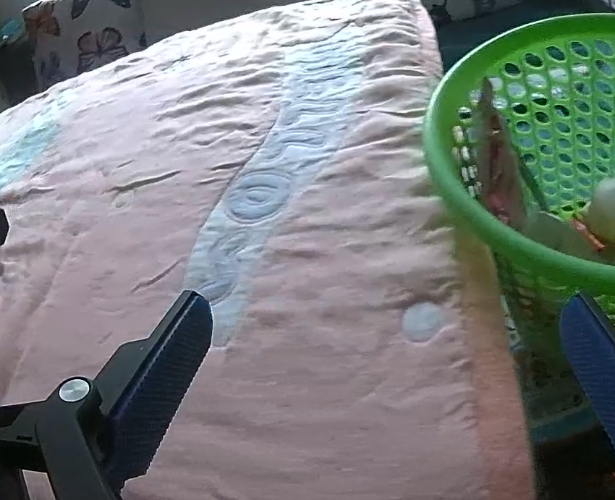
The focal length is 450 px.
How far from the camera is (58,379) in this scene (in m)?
0.272

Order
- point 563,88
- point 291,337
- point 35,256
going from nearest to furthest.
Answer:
point 291,337 < point 563,88 < point 35,256

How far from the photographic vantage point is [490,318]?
0.211 m

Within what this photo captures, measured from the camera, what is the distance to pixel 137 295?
0.302 metres

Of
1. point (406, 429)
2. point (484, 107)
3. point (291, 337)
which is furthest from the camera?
point (484, 107)

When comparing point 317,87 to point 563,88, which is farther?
point 317,87

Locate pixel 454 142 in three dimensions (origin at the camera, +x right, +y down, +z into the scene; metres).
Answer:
(0.097, -0.070, 0.279)

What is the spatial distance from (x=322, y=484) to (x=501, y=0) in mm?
1275

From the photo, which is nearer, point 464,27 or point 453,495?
point 453,495

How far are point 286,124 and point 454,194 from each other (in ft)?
0.651

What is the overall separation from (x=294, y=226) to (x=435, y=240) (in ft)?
0.312

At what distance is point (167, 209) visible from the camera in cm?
35.5

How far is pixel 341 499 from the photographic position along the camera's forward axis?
0.589ft

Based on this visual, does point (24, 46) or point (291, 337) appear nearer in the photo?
point (291, 337)

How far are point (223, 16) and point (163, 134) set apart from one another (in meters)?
0.896

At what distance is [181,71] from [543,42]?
44.9 centimetres

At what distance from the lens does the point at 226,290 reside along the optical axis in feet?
0.925

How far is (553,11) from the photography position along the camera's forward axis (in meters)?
0.956

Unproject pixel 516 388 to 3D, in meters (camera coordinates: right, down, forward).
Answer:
(0.093, 0.068, 0.185)

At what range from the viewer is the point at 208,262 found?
0.303 m

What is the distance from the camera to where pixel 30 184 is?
489 millimetres

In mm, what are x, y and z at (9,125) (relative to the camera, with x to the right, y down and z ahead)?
(-588, -202, 699)

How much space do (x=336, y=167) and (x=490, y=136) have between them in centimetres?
11.3
